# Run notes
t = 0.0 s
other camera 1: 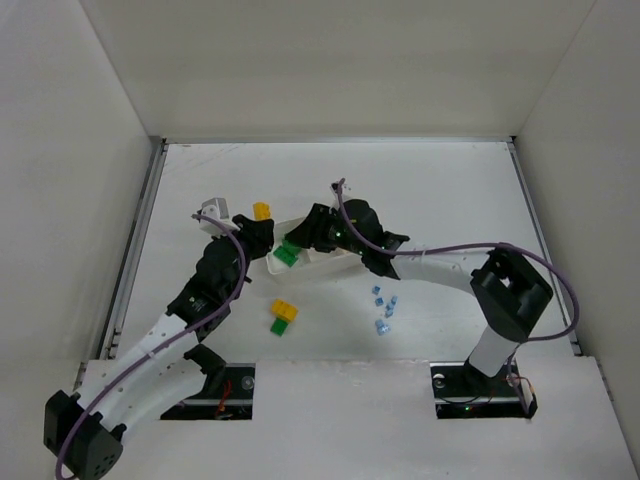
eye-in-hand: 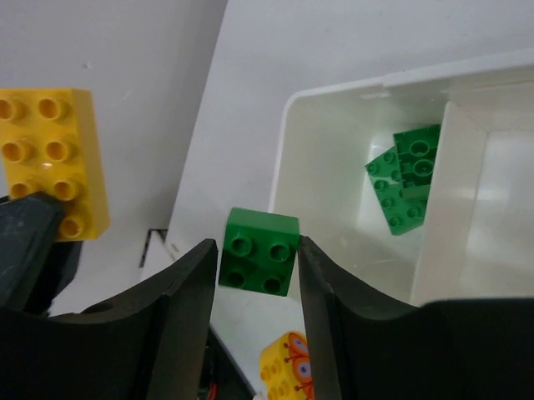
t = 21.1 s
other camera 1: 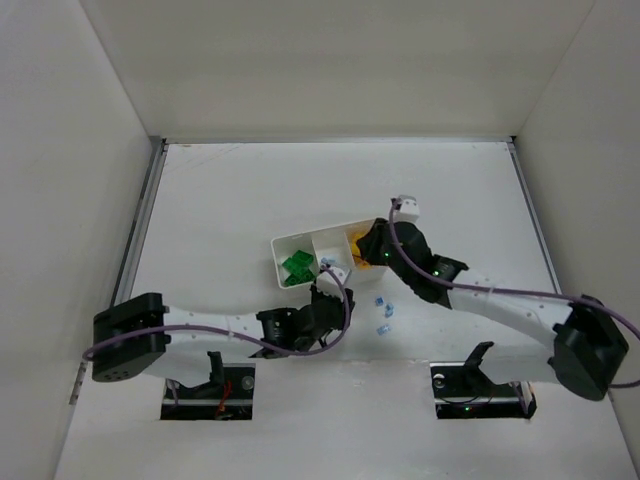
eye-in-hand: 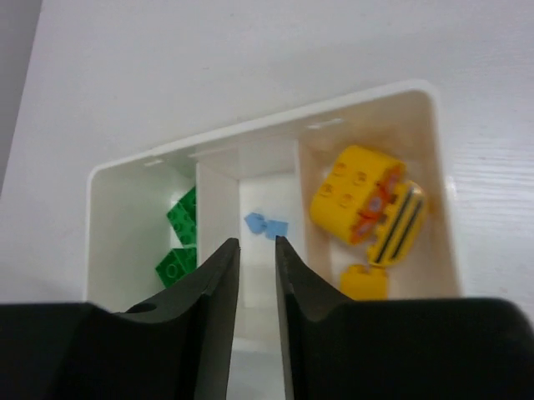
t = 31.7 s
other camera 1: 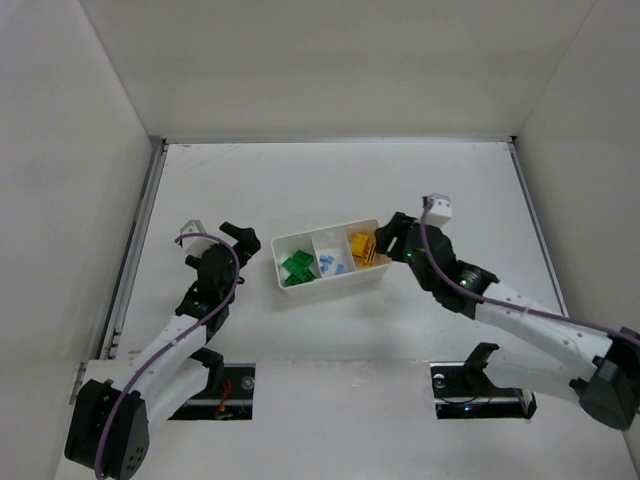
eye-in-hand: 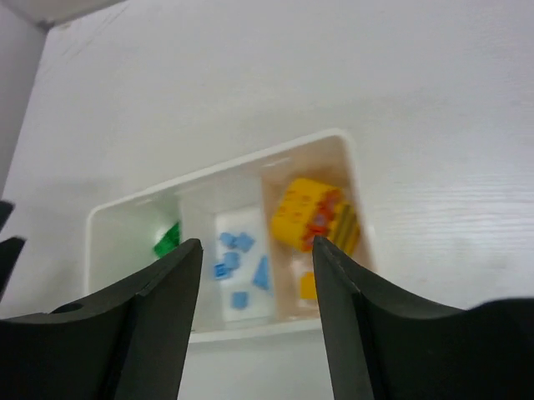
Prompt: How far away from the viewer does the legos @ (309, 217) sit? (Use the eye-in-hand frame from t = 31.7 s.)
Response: The depth of the legos @ (309, 217) is 26.8 centimeters.

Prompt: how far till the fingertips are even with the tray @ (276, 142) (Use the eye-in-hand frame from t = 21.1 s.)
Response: For the fingertips to be even with the tray @ (276, 142), the arm must advance 10.3 centimeters.

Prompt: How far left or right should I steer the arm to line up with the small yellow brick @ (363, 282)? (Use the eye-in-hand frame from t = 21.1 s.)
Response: The left/right displacement of the small yellow brick @ (363, 282) relative to the tool tip is 7.0 centimeters right.

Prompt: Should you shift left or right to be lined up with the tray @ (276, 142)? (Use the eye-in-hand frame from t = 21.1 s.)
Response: The lateral correction needed for the tray @ (276, 142) is to the right.

